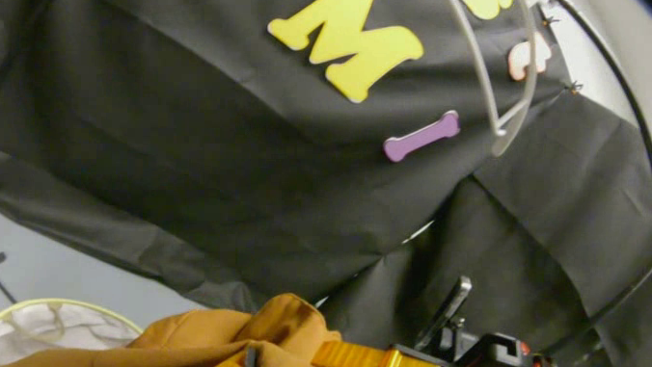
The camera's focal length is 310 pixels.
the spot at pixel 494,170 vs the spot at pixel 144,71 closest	The spot at pixel 144,71
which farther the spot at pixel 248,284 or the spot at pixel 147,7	The spot at pixel 248,284
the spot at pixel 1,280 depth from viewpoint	15 inches
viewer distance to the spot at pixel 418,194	37 inches
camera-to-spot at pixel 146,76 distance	22 inches
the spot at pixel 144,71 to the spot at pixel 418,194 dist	33 inches
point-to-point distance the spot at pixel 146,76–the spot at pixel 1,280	27 inches
